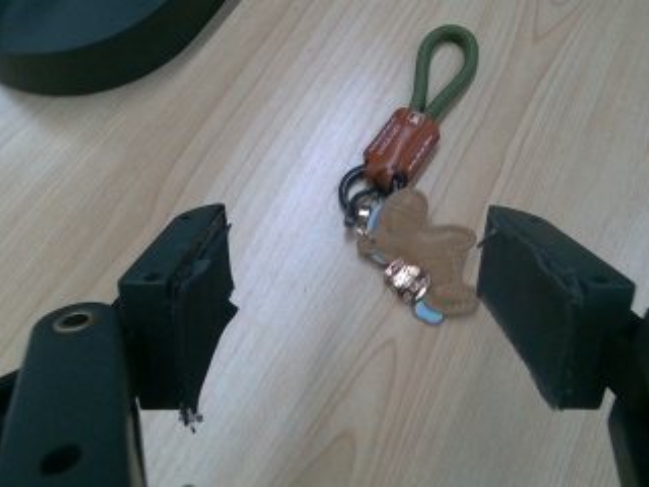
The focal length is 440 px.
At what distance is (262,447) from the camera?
0.560 feet

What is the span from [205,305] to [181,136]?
154 millimetres

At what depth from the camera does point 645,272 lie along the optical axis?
18.9 cm

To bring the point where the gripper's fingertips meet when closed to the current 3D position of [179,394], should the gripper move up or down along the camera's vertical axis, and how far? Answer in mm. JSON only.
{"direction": "down", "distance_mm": 32}

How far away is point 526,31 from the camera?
23.7 centimetres

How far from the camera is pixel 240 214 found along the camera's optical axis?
205mm

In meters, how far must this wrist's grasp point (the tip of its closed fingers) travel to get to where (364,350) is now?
0.09

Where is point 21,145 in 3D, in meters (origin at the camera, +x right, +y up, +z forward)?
(-0.153, 0.049, 0.221)

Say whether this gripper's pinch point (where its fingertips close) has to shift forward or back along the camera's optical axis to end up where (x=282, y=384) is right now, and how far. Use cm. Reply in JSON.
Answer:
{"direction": "forward", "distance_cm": 7.1}

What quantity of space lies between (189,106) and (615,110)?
0.708 feet

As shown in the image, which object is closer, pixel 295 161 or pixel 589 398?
pixel 589 398

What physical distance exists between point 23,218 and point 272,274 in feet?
0.40

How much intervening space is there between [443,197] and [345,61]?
9.2 cm

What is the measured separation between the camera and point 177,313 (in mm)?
76

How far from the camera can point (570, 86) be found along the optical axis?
224 mm

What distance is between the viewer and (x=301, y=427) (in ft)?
0.57

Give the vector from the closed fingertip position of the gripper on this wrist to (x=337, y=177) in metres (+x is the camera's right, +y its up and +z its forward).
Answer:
(0.001, 0.027, 0.102)

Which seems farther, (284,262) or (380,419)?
(284,262)

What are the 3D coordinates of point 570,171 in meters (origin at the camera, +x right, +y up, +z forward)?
(0.117, 0.034, 0.207)

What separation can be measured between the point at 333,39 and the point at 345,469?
21.0cm

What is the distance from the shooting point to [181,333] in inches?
3.05

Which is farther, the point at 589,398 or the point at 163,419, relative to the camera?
the point at 163,419

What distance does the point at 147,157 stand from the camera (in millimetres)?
217

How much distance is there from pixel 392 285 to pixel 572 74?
0.15 m

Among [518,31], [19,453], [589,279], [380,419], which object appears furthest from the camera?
[518,31]

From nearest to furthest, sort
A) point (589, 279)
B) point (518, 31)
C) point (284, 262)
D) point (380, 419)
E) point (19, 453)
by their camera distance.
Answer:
point (19, 453) < point (589, 279) < point (380, 419) < point (284, 262) < point (518, 31)

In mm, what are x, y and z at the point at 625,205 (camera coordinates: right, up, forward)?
(139, 17, 200)
